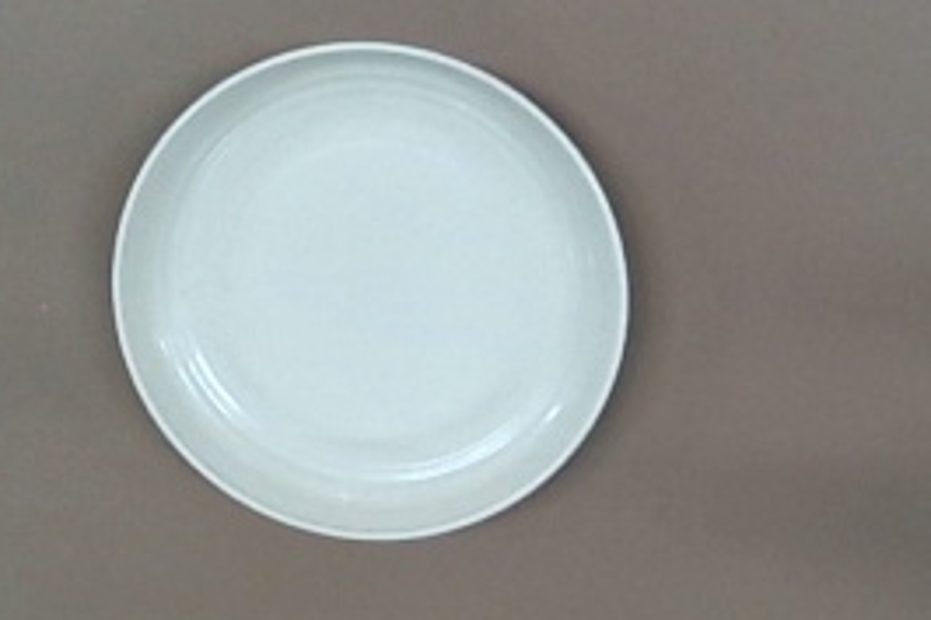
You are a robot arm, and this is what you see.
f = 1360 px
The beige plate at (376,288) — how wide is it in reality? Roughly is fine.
About 0.20 m, judging by the image.

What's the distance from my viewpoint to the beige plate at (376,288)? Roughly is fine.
Close to 0.54 m.

